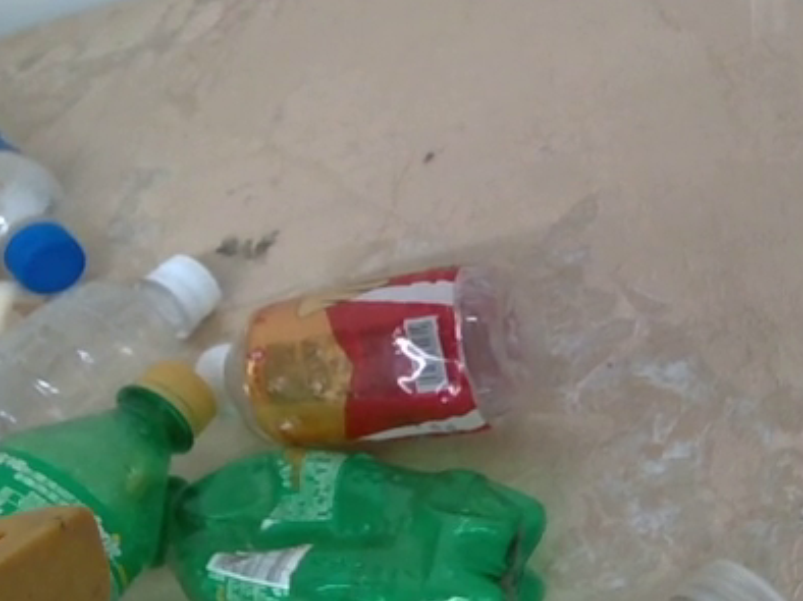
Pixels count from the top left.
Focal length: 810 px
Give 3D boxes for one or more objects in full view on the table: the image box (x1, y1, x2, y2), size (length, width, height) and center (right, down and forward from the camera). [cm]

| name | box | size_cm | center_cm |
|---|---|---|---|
| bottle with red label | [198, 265, 524, 446] | [12.4, 4.5, 7.0] | [-1.6, 2.9, 30.1] |

